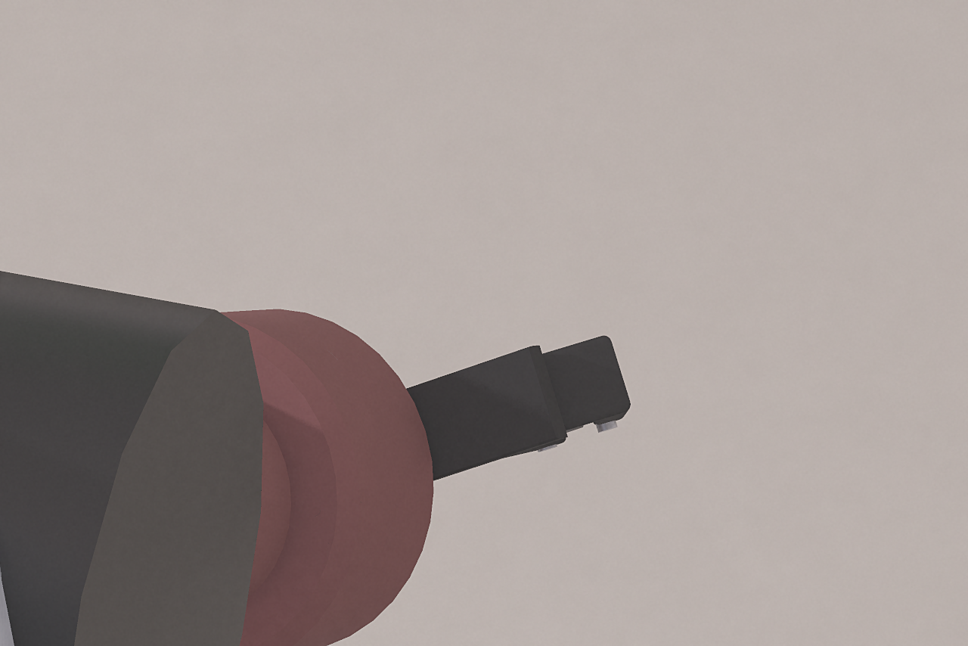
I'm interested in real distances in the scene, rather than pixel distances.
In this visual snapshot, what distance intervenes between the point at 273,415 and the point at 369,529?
0.030 meters

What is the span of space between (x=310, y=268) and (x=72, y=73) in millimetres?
274

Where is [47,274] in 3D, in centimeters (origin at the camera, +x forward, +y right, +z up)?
(213.1, -29.1, 3.2)

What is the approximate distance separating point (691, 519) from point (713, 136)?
1.215ft

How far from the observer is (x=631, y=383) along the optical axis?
6.743ft

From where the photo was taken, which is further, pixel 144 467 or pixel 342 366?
pixel 342 366

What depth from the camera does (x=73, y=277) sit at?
6.981ft

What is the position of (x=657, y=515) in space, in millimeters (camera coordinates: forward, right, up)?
(1969, 107, -119)

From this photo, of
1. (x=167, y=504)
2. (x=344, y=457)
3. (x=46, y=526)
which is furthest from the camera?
(x=344, y=457)

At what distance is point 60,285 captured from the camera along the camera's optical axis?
53.1 centimetres

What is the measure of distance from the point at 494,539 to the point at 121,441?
1468mm

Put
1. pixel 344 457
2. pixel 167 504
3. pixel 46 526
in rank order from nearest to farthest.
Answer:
pixel 46 526
pixel 167 504
pixel 344 457

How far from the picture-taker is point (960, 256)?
2.146m

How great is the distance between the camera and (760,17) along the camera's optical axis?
2337 millimetres

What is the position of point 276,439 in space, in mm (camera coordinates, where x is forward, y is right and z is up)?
(649, -42, -24)

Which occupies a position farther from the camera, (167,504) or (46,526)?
(167,504)

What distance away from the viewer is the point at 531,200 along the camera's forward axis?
2187 mm

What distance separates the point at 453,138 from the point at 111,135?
239 millimetres

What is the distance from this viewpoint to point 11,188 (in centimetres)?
219.5

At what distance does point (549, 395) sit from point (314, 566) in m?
0.066

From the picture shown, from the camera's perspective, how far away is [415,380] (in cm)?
205.6

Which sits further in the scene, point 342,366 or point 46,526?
point 342,366

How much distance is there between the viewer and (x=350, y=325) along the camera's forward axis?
6.871ft
